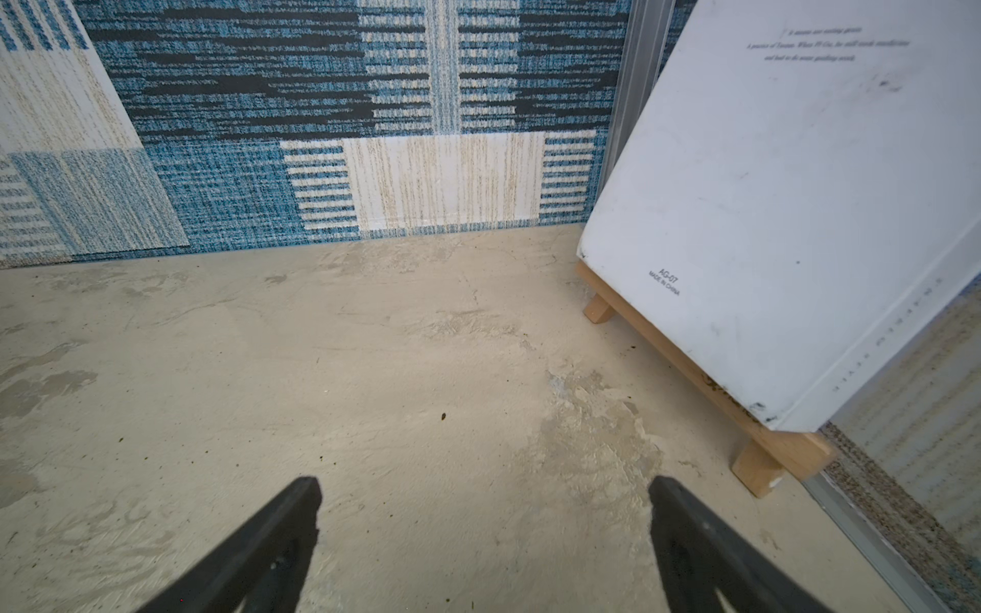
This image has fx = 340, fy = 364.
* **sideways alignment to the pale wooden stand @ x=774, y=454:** 5.8 inches to the right.
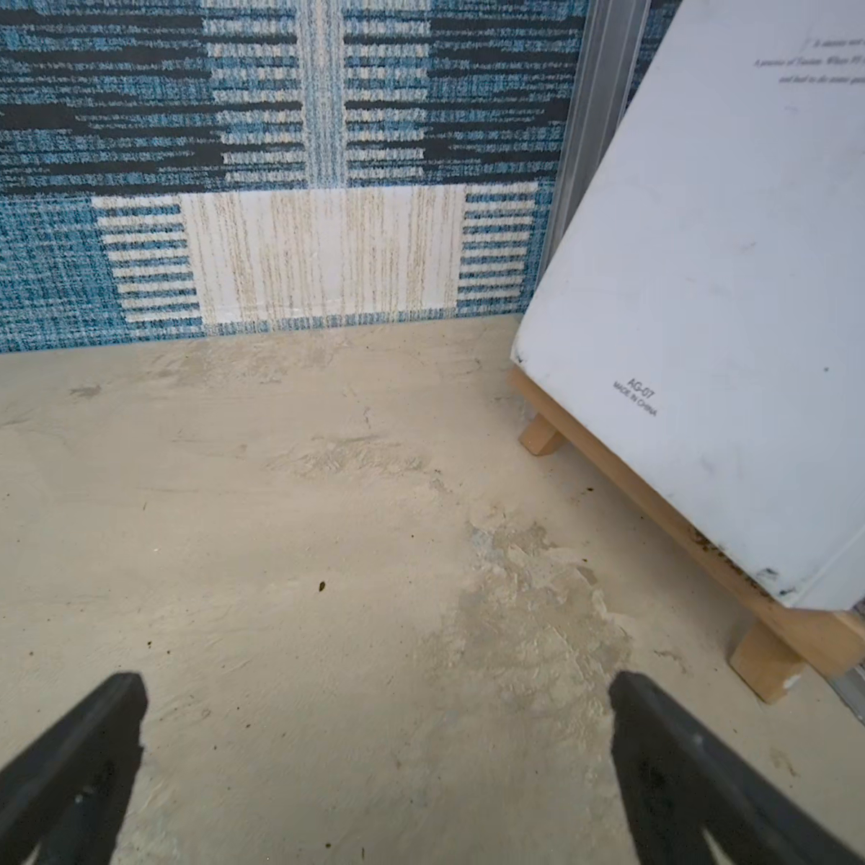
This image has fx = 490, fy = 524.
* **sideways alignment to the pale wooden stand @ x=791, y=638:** 5.9 inches to the right.
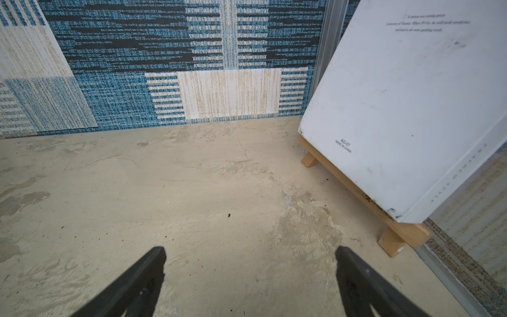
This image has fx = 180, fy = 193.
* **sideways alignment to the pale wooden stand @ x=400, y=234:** 5.8 inches to the right.
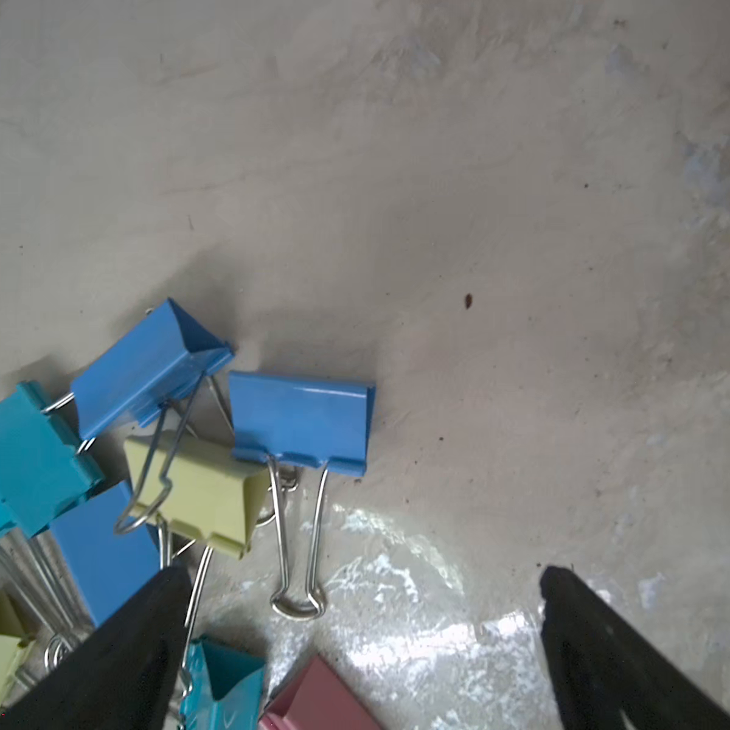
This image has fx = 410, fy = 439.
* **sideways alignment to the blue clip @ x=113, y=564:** 4.0 inches to the left.
